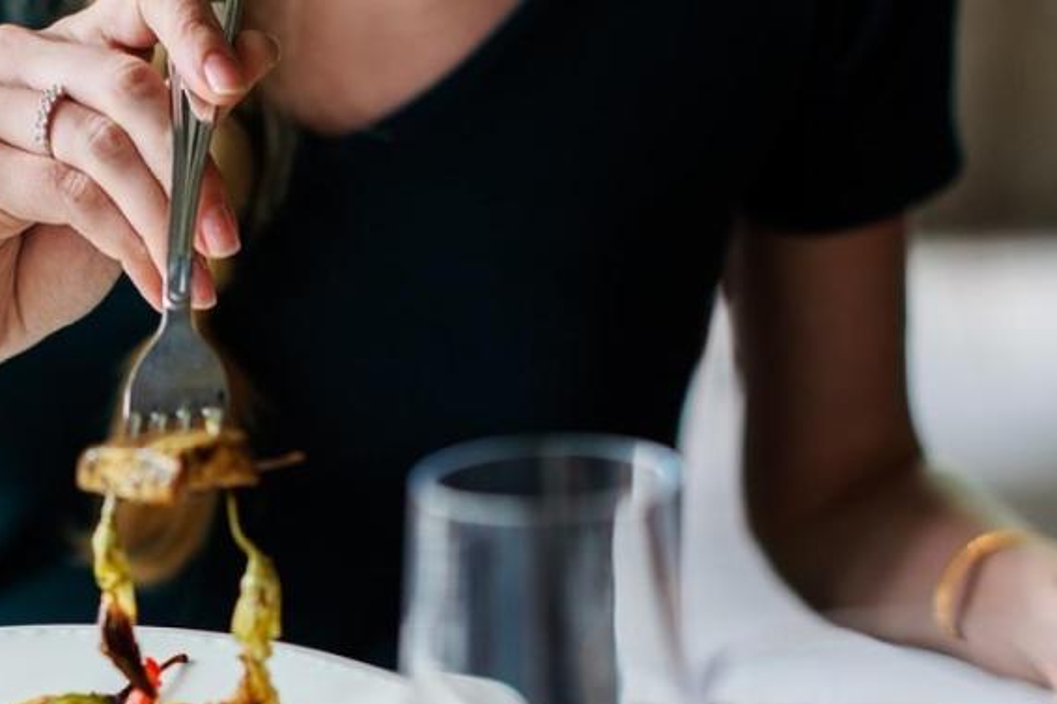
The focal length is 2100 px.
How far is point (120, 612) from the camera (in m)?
0.80
